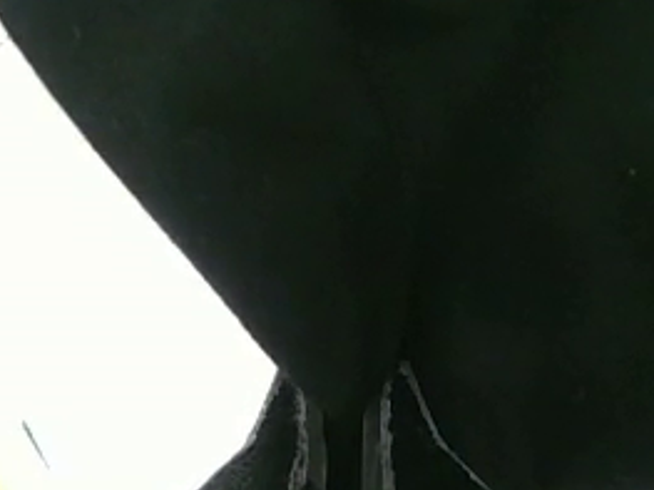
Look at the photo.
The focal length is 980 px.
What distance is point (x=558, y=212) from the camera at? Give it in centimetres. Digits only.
17.7
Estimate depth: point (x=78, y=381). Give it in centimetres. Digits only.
33.4
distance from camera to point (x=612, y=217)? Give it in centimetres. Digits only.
17.2
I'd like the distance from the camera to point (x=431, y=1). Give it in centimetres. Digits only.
17.1
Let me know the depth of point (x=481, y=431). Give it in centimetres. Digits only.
18.6
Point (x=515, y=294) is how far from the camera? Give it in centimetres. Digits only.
18.2
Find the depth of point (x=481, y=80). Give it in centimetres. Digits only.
17.6
